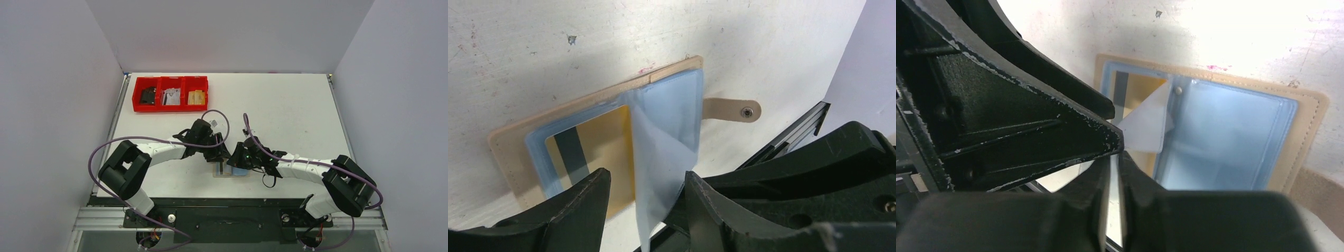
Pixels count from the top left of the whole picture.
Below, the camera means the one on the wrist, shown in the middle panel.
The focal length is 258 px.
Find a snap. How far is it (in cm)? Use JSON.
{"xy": [731, 110], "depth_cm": 22.7}
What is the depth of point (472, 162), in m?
0.122
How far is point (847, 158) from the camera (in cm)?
12.8
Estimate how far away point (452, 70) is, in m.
0.101
